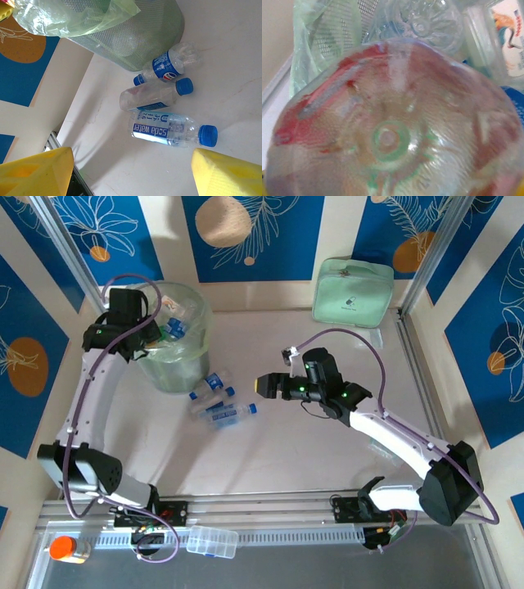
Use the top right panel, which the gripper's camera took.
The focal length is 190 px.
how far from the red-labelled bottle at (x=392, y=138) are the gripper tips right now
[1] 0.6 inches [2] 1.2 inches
2
